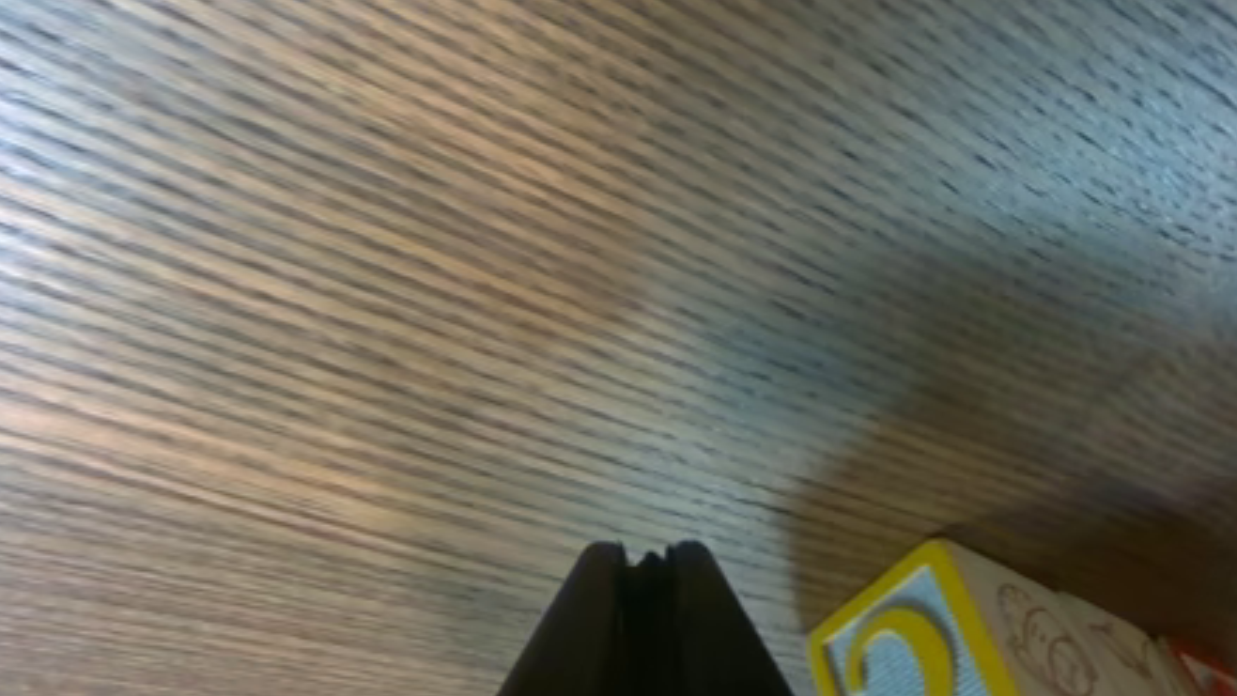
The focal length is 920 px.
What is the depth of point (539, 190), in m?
0.095
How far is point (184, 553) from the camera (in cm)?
11.7
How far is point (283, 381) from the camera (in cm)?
10.4
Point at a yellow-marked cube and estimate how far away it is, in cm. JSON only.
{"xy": [965, 683], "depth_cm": 11.6}
